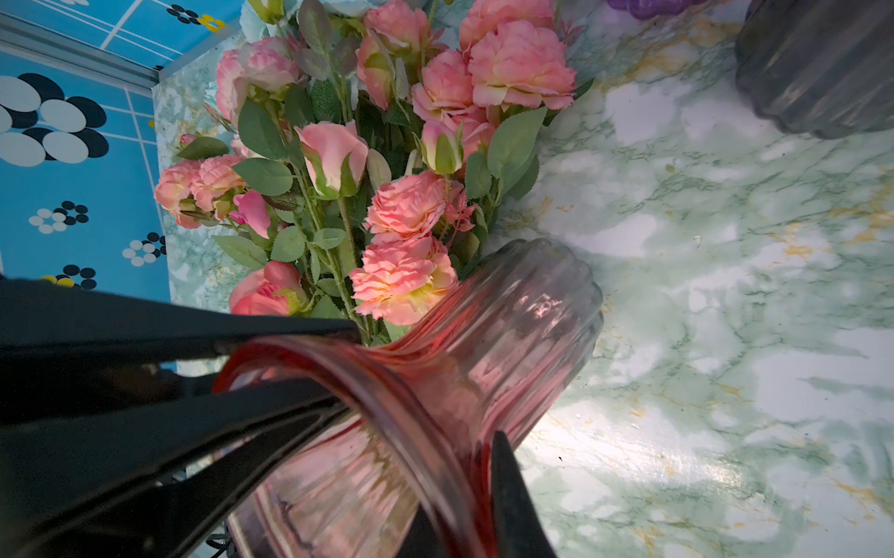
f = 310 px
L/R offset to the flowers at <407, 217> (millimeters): left by 40
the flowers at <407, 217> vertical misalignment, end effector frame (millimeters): up by 25
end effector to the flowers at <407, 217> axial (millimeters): 144
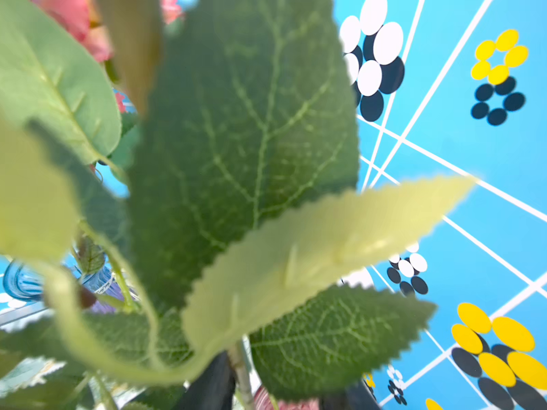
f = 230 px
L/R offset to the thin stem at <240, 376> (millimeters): left by 10
